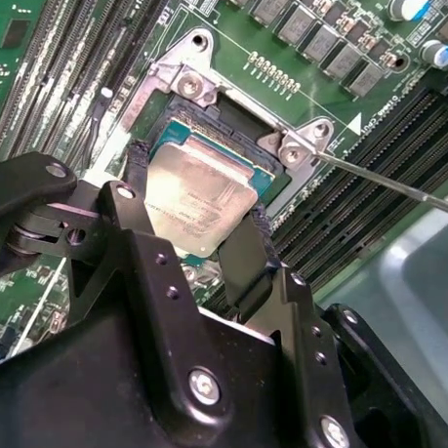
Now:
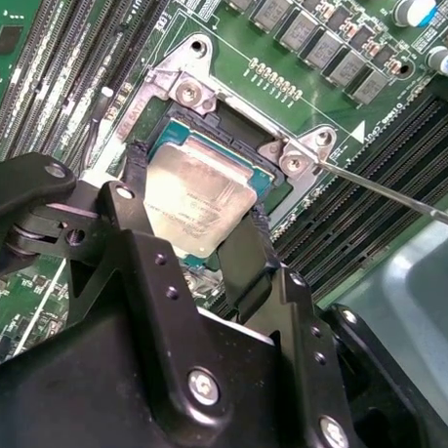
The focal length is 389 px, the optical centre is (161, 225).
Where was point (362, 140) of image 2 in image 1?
[359, 131]
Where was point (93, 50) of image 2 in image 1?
[97, 44]
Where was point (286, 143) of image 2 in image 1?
[285, 135]
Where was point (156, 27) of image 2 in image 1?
[159, 22]
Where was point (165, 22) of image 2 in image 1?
[167, 17]
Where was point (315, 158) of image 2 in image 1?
[313, 149]
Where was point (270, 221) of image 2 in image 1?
[270, 214]
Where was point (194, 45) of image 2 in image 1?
[196, 39]
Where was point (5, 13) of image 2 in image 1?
[13, 7]
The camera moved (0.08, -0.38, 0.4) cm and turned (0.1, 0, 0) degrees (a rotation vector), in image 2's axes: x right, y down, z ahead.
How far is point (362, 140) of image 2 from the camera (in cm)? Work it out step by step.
Same point in image 1: (359, 131)
Lens distortion: small
Corrected for the turn = (359, 131) rotated by (-0.1, 0, 0) degrees = (359, 132)
Disparity in y = 132 - 140 = -8 px, too small to triangulate
Estimated depth ≈ 14.1 cm
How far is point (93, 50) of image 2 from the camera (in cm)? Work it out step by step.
Same point in image 1: (97, 44)
Lens distortion: small
Corrected for the turn = (97, 44) rotated by (-0.1, 0, 0) degrees = (97, 45)
Disparity in y = 45 - 50 = -5 px, too small to triangulate
Estimated depth ≈ 12.8 cm
